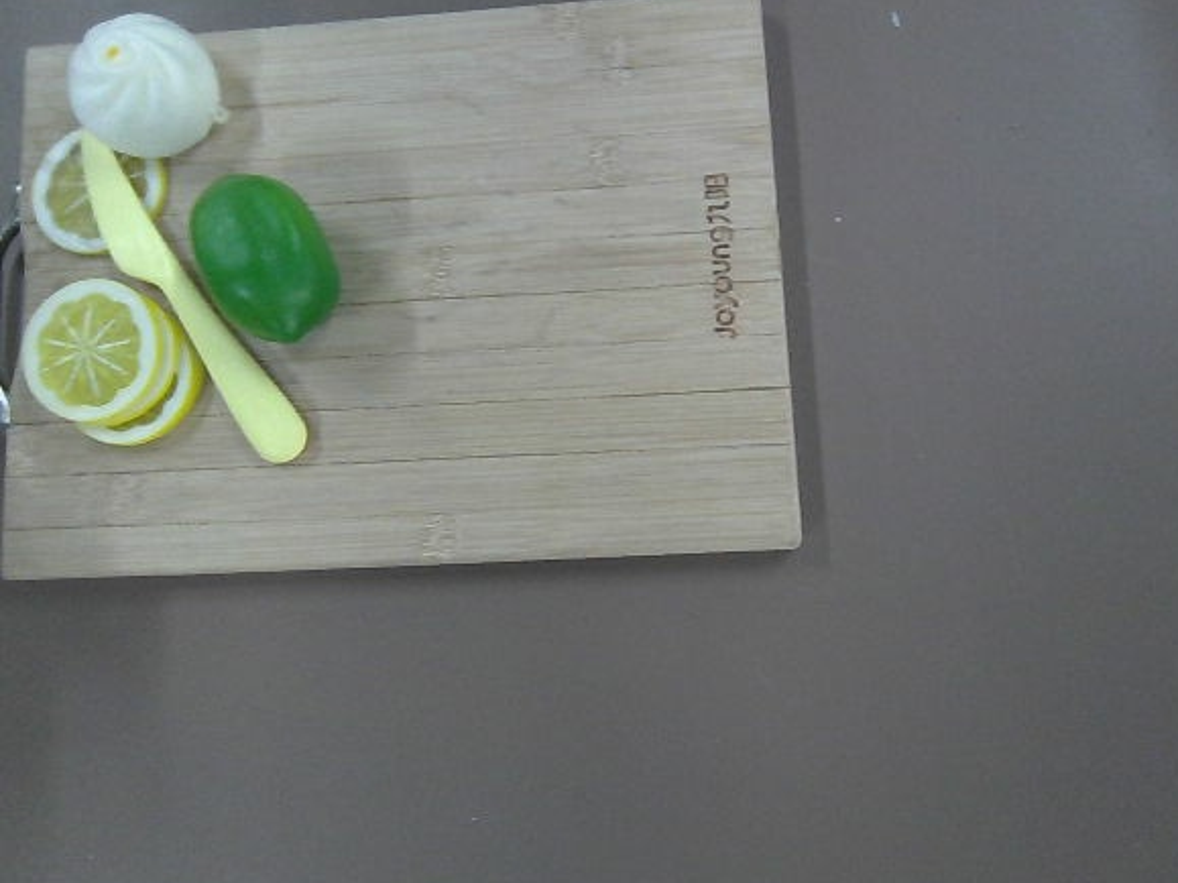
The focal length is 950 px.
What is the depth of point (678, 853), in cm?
37.1
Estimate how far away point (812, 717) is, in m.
0.375
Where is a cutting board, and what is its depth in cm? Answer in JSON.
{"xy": [544, 373], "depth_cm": 38.7}
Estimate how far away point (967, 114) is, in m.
0.406
